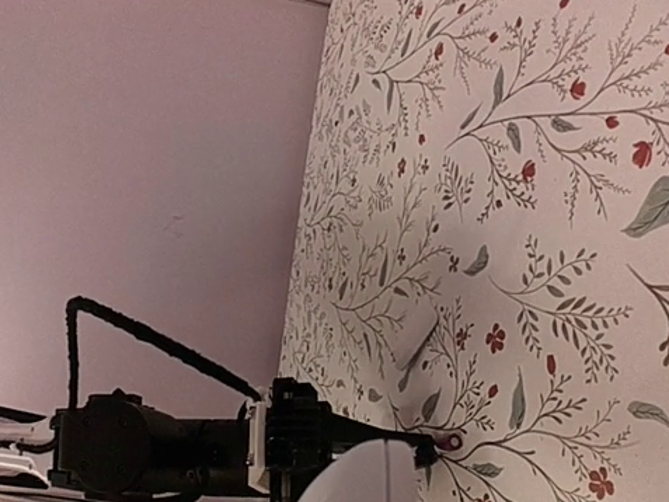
What distance is point <44, 39> from the camera at? [cm] Just the number.
=> 68.2
What's the camera depth reading for point <558, 262>? [cm] Just the number.
=> 21.2
Point <631, 197> vs point <181, 86>, which is nearer the lens?
=> point <631, 197>
Tell me the distance from the viewpoint to point <181, 485>. [cm] Just the number.
=> 27.5
What's the distance from my viewpoint to point <279, 408>? [cm] Just the number.
=> 21.8
